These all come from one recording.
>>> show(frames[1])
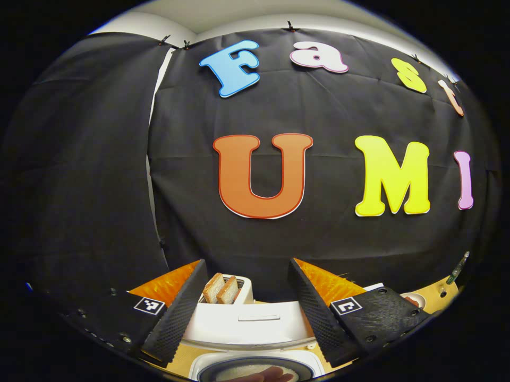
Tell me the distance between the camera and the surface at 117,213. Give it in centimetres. Around 42.5 cm
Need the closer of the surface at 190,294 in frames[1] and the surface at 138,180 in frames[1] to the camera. The surface at 190,294 in frames[1]
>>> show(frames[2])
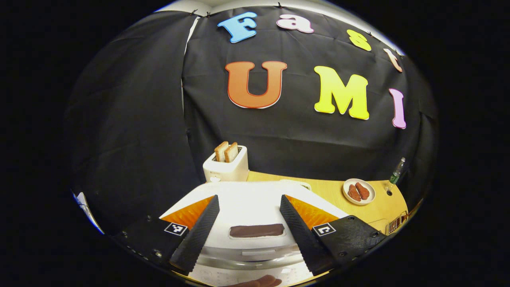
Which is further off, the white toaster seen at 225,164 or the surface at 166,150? The surface at 166,150
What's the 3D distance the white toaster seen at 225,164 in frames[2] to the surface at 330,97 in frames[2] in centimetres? Around 59.7 cm
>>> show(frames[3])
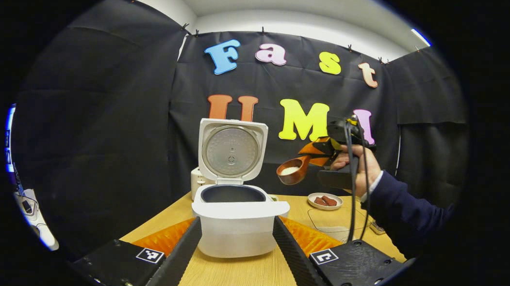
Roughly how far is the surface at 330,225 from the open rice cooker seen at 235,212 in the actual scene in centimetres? Around 46.3 cm
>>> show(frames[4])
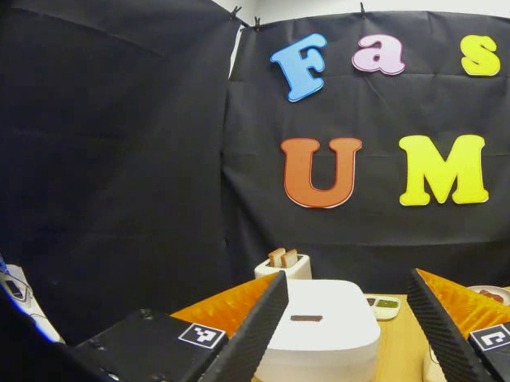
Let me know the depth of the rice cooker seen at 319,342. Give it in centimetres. Around 28.9 cm
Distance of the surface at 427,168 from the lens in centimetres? Around 76.6 cm
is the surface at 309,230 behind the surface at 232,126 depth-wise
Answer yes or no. No
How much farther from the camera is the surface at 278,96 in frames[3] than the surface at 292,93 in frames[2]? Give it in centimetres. 40.1 cm
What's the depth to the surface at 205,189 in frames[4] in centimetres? Around 102.9 cm
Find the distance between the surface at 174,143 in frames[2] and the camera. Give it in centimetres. Around 60.4 cm
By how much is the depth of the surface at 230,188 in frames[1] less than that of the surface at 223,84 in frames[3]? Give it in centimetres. 40.0 cm
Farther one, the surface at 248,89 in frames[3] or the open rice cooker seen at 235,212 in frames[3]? The surface at 248,89 in frames[3]
